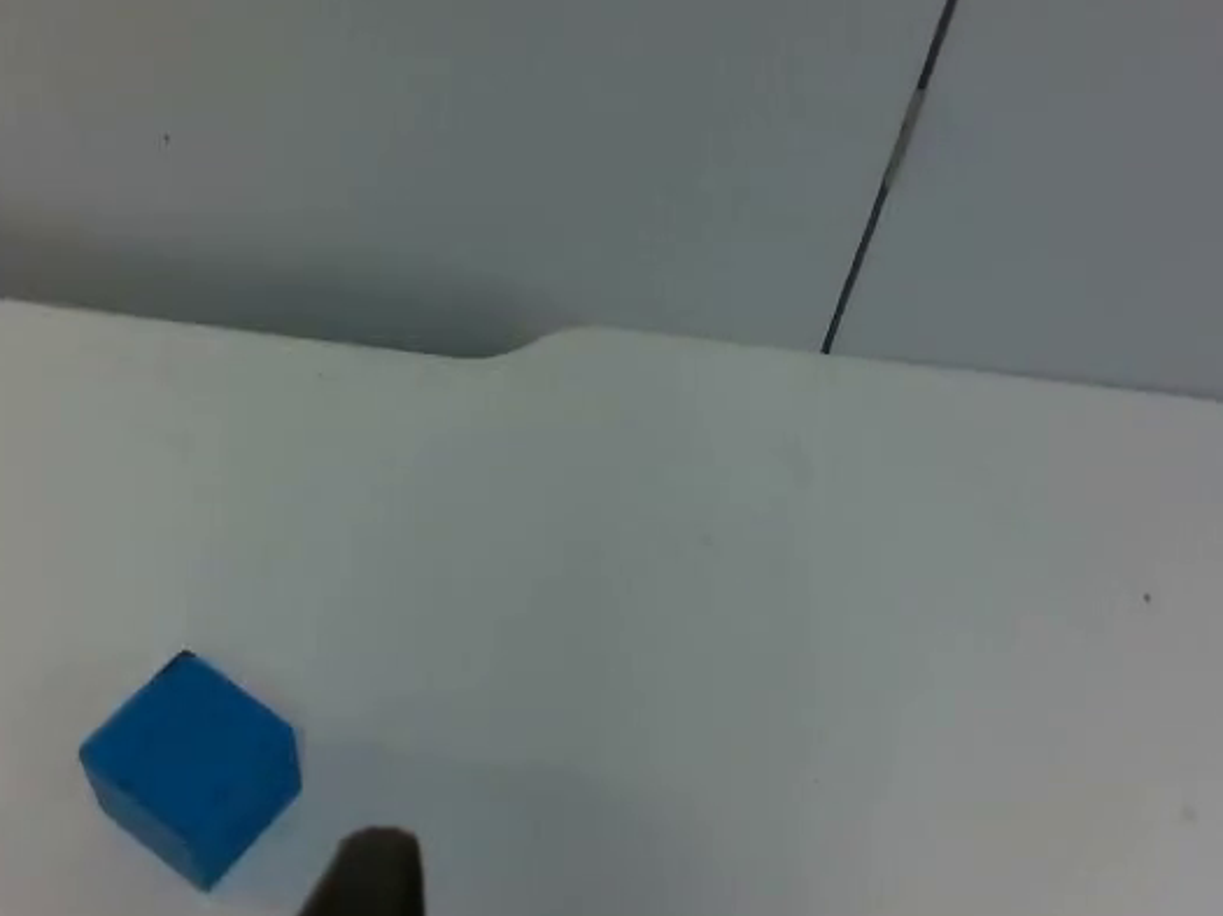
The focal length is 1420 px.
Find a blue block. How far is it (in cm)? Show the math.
Position in the image: (192, 765)
Edge pixels: (127, 703), (262, 828)
Span in the image = √((262 − 127)² + (828 − 703)²) = 184 px
Real span ≈ 6.4 cm
Depth = focal length × real span / span in the image = 1420 × 6.4 / 184 = 49.4 cm
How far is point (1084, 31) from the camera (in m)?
0.492
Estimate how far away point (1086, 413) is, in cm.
64.2
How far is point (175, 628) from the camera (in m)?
0.554
